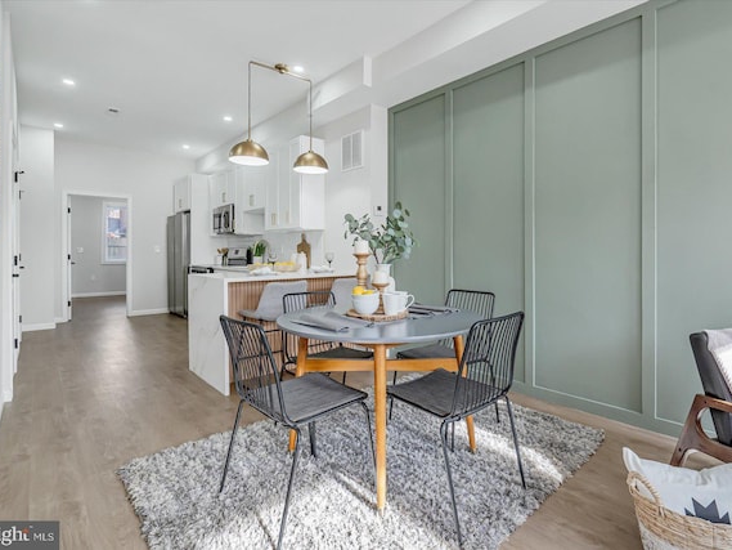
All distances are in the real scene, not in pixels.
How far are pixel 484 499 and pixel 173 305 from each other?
6777 mm

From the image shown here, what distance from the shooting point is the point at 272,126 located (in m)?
5.30

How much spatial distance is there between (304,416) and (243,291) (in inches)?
83.3

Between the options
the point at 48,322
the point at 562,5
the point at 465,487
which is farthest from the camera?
the point at 48,322

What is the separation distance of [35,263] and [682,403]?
745 centimetres

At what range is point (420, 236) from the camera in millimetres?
3924

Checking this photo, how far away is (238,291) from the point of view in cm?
345

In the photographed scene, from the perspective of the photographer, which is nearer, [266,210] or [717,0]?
[717,0]

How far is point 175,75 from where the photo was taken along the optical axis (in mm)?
4093

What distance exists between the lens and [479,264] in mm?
3373

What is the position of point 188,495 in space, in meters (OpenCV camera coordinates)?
(-0.79, 0.99, 1.80)

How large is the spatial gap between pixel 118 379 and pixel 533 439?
340cm

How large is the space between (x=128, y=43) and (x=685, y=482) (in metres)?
4.77

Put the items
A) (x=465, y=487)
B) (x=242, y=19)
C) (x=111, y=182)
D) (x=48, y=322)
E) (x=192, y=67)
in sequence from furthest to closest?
(x=111, y=182)
(x=48, y=322)
(x=192, y=67)
(x=242, y=19)
(x=465, y=487)

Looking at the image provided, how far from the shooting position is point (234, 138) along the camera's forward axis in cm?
622

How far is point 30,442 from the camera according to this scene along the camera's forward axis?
238 cm

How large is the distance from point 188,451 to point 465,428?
5.29ft

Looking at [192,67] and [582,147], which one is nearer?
[582,147]

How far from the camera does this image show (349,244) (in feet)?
14.4

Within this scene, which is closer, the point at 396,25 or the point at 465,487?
the point at 465,487

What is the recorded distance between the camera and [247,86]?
4347 mm

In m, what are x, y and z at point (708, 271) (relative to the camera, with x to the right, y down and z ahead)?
(1.96, -0.02, 2.16)

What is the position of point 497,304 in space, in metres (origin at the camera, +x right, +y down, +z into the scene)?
(1.09, 0.24, 3.21)
